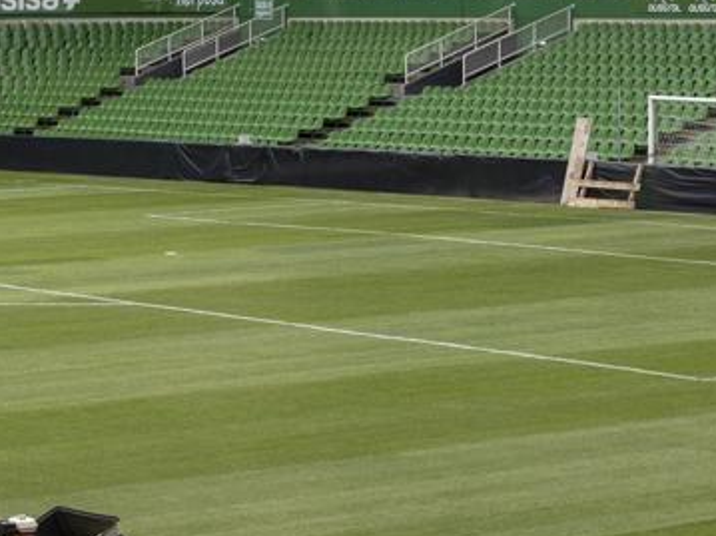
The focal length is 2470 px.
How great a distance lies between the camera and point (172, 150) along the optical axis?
62622mm

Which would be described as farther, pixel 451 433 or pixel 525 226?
pixel 525 226

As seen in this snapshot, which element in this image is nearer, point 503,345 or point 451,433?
point 451,433

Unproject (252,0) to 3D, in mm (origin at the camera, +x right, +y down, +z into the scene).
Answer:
(-3130, -7913, 73017)

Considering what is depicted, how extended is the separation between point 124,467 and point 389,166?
34093mm

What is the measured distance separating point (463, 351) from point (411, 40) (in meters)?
36.9

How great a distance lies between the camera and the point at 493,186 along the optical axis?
181ft

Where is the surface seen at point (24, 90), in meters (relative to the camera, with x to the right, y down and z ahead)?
(-9.84, -5.25, 72.79)

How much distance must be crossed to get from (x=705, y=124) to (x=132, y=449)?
106ft

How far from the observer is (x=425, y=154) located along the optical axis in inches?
2238

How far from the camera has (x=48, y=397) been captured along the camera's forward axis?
1112 inches

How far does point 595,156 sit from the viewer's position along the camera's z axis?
54.1m

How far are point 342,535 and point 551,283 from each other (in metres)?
18.5

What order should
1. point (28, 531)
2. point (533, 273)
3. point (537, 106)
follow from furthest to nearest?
point (537, 106), point (533, 273), point (28, 531)

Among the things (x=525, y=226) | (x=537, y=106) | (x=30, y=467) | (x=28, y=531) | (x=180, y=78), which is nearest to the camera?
(x=28, y=531)

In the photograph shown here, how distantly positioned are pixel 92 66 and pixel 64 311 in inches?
1502

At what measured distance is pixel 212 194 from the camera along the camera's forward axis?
57.8 metres

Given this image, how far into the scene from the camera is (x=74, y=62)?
7413 cm

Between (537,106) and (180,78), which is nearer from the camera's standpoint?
(537,106)

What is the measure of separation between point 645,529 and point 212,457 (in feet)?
17.0

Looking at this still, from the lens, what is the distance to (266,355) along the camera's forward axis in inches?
1232

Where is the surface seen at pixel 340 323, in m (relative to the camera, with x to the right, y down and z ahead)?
(-0.25, 0.78, 34.31)

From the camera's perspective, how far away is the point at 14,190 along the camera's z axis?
59912 millimetres
